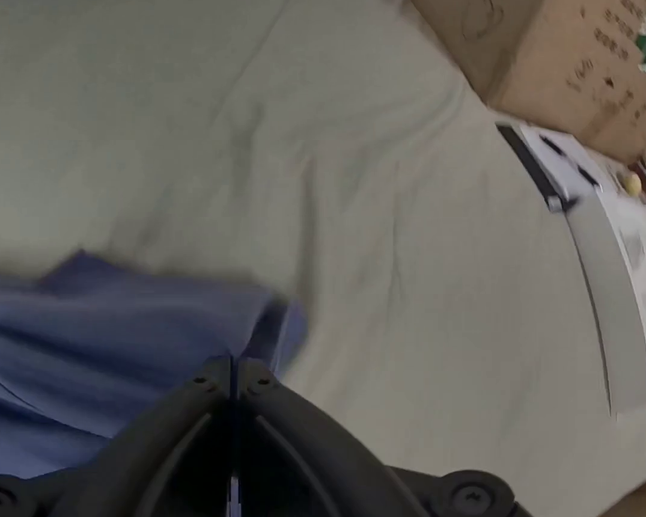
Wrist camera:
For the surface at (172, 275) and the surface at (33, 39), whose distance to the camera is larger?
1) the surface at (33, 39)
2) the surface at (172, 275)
1

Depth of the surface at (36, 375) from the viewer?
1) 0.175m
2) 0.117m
1

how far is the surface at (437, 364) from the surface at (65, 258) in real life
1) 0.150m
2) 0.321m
2

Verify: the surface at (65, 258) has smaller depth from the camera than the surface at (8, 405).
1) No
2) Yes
1

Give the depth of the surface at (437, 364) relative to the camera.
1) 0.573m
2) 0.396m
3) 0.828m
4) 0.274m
4

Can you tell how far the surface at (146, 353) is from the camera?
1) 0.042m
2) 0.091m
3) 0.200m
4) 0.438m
3

